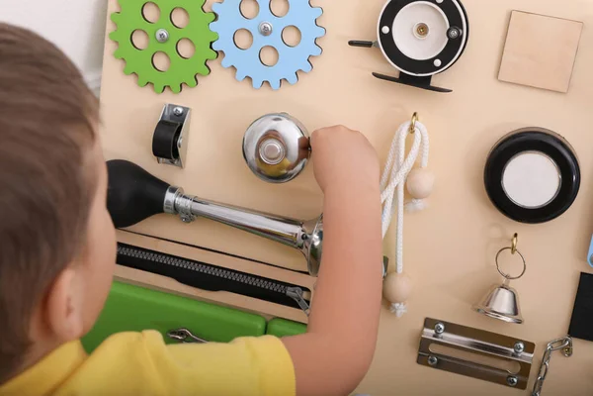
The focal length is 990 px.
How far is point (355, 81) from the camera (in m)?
0.782
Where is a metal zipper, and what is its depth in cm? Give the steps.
Location: (211, 276)
Edges: (118, 252), (305, 300)
Apparent size = √((305 - 118)² + (300 - 252)²) = 193 px
Real size ≈ 16.5 cm
Distance = focal length × real size / apparent size = 990 × 16.5 / 193 = 84.6 cm
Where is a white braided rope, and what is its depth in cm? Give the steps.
Location: (398, 181)
Edges: (392, 312), (408, 122)
Apparent size = √((408 - 392)² + (312 - 122)²) = 191 px
Real size ≈ 15.0 cm
Distance = focal length × real size / apparent size = 990 × 15.0 / 191 = 77.7 cm
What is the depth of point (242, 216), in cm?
80.2
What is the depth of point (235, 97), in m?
0.815
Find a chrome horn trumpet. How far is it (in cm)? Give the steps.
Location: (172, 199)
Edges: (109, 185), (320, 243)
Apparent size = √((320 - 109)² + (243 - 185)²) = 219 px
Real size ≈ 18.2 cm
Distance = focal length × real size / apparent size = 990 × 18.2 / 219 = 82.3 cm
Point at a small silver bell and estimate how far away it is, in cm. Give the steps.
Location: (503, 295)
Edges: (498, 319), (516, 235)
Apparent size = √((516 - 498)² + (319 - 235)²) = 86 px
Real size ≈ 6.6 cm
Distance = focal length × real size / apparent size = 990 × 6.6 / 86 = 76.0 cm
